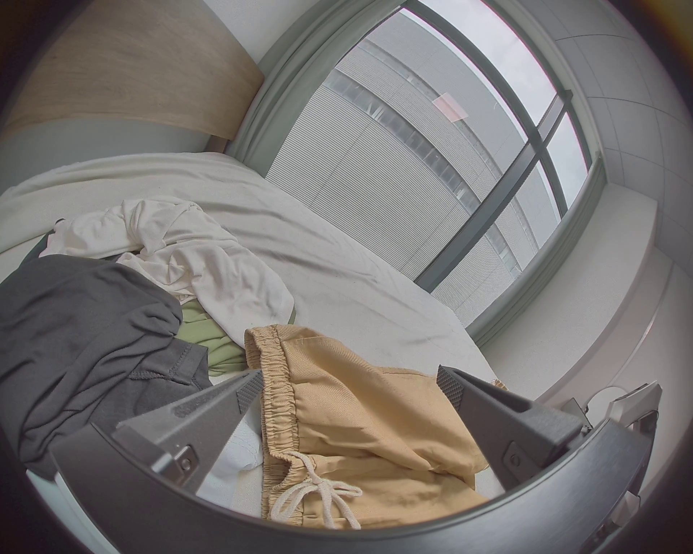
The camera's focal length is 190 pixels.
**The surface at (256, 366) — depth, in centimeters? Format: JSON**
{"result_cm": 18.0}

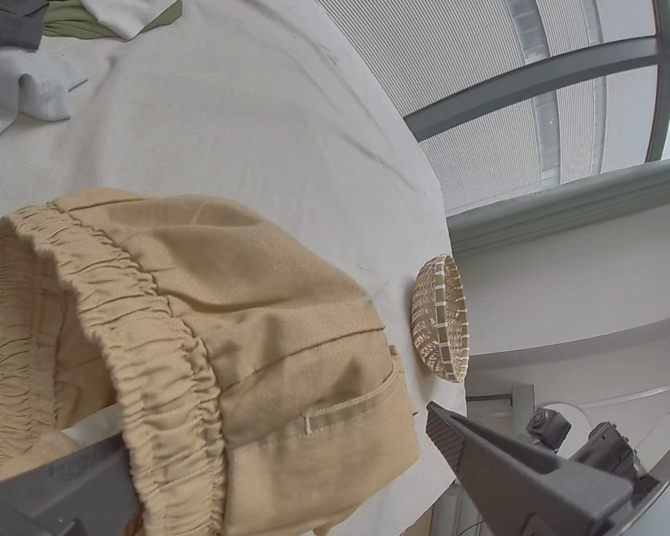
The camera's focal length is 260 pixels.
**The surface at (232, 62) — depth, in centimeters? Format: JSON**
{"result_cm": 26.2}

